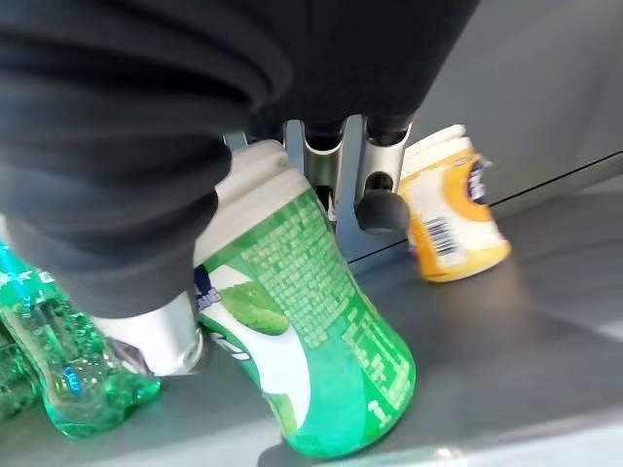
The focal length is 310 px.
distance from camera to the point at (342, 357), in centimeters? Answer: 9.3
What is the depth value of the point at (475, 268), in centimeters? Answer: 19.2
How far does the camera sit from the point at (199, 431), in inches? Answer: 5.8
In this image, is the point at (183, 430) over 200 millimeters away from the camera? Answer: no
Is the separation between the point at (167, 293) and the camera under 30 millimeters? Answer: no
